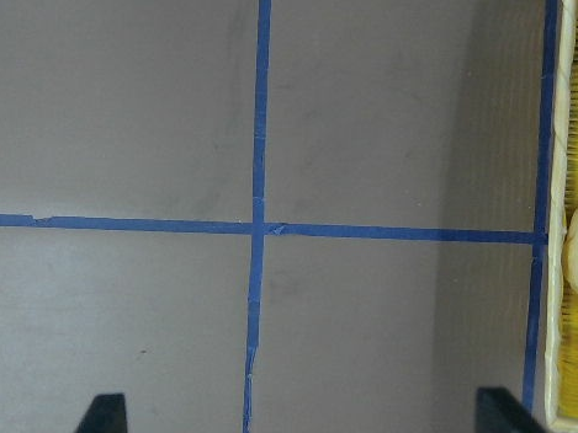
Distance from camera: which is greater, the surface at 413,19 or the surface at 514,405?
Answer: surface at 413,19
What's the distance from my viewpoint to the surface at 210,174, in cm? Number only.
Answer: 47.4
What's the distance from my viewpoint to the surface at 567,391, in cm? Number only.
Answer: 45.9
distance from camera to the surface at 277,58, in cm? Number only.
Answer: 46.8
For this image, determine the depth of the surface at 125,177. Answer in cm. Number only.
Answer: 47.0
